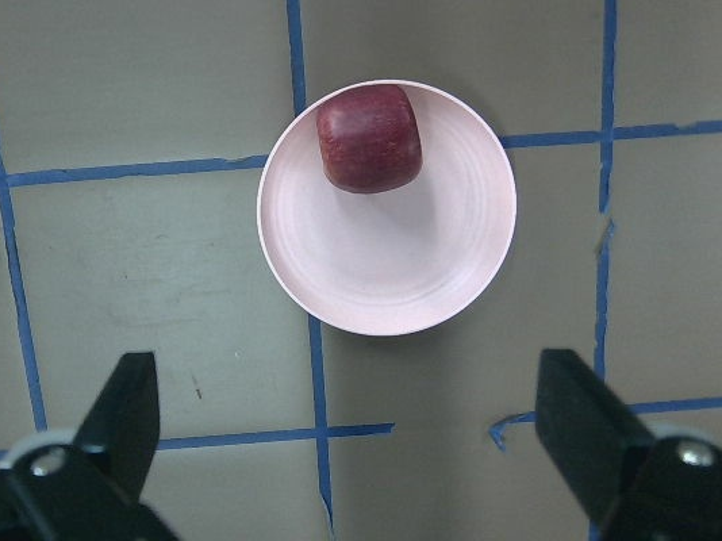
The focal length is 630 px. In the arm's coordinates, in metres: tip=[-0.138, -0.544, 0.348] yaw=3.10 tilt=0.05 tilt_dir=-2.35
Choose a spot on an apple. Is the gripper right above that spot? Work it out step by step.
Apple: at (365, 125)
Going straight down, the gripper lands at: (311, 190)
Gap right in the image: about 0.034 m
Gap up in the image: about 0.051 m
Image right, in the arm's axes = (cos(yaw), sin(yaw)) = (cos(3.10), sin(3.10)) = (-0.999, 0.042)
Image up, in the arm's axes = (-sin(yaw), cos(yaw)) = (-0.042, -0.999)
Move = gap right * image right + gap up * image up = 0.034 * (-0.999, 0.042) + 0.051 * (-0.042, -0.999) = (-0.036, -0.050) m
New position = tip + move = (-0.138, -0.544) + (-0.036, -0.050) = (-0.174, -0.594) m
Distance to move = sqrt((-0.036)^2 + (-0.050)^2) = 0.062 m
Lined up (within 0.02 m)? 0.062 >= 0.02, so no
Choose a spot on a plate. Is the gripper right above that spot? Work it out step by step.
Plate: at (390, 263)
Going straight down, the gripper lands at: (311, 190)
Gap right in the image: about 0.062 m
Gap up in the image: about -0.060 m
Image right, in the arm's axes = (cos(yaw), sin(yaw)) = (cos(3.10), sin(3.10)) = (-0.999, 0.042)
Image up, in the arm's axes = (-sin(yaw), cos(yaw)) = (-0.042, -0.999)
Move = gap right * image right + gap up * image up = 0.062 * (-0.999, 0.042) + (-0.060) * (-0.042, -0.999) = (-0.059, 0.063) m
New position = tip + move = (-0.138, -0.544) + (-0.059, 0.063) = (-0.197, -0.481) m
Distance to move = sqrt((-0.059)^2 + 0.063^2) = 0.086 m
Lined up (within 0.02 m)? 0.086 >= 0.02, so no
